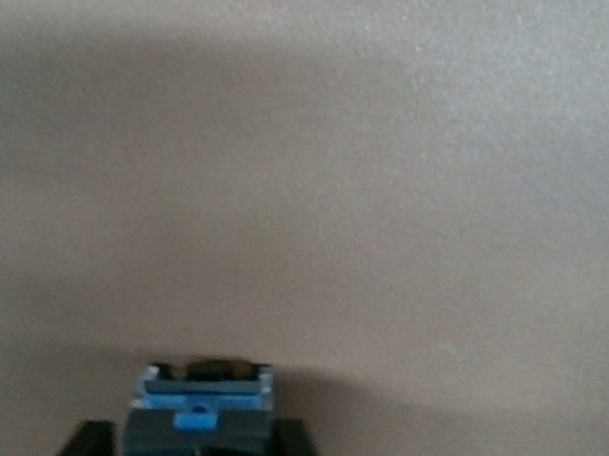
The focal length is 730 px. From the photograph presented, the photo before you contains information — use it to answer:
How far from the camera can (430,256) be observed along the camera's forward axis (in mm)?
177

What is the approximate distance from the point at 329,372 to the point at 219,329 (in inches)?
1.16

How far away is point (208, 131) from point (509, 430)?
106 mm

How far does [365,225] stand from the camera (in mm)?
175

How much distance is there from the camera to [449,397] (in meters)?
0.19

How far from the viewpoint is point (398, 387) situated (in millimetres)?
185

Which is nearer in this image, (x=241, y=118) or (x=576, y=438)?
(x=241, y=118)

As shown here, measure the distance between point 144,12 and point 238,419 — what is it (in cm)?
9.2

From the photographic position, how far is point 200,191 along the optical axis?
0.17 meters

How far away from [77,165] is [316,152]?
57 mm

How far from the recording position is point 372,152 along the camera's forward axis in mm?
170

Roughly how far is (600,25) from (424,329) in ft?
0.27

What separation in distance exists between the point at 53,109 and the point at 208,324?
64 mm

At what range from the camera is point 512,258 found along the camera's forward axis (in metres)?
0.18

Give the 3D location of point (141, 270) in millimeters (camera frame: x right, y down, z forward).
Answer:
(-40, 10, 174)

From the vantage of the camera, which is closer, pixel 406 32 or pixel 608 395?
pixel 406 32

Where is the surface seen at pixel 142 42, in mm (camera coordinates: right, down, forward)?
(-37, -43, 161)

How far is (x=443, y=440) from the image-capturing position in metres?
0.19

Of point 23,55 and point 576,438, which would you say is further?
point 576,438

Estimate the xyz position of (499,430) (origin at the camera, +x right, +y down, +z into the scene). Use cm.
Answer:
(4.8, 5.1, 18.9)

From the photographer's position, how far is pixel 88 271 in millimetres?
174
